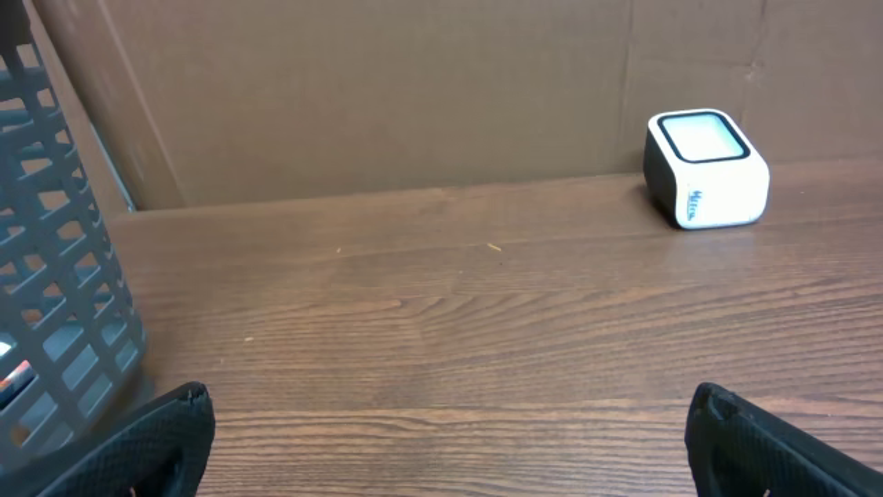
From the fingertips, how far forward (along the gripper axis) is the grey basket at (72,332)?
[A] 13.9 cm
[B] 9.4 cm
A
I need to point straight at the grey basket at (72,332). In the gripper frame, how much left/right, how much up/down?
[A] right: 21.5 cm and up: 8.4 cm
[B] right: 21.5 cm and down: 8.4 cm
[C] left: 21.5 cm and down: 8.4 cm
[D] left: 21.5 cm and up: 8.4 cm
C
